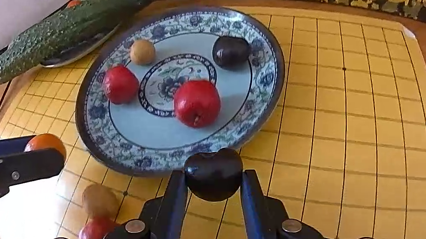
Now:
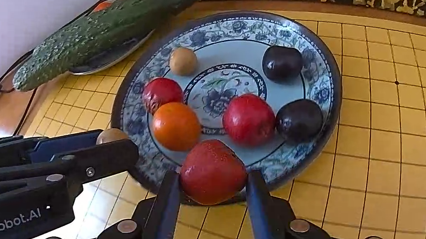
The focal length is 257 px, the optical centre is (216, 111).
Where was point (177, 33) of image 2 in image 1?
[139, 27]
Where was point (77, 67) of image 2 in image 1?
[48, 60]
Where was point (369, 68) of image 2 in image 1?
[318, 56]
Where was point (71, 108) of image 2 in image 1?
[42, 98]
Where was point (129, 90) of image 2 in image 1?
[93, 79]
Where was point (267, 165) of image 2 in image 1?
[213, 141]
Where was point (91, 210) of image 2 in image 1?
[57, 190]
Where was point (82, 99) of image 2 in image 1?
[51, 90]
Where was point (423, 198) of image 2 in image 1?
[370, 174]
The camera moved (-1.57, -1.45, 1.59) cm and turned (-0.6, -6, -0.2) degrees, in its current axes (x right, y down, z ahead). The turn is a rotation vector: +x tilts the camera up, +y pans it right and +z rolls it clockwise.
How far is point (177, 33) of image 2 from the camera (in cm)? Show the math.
Match in image 1: (139, 27)
Lens distortion: too large to triangulate
Estimated depth ~ 23.7 cm
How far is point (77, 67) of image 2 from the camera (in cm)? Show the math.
Match in image 1: (48, 60)
Lens distortion: too large to triangulate
Estimated depth ~ 26.2 cm
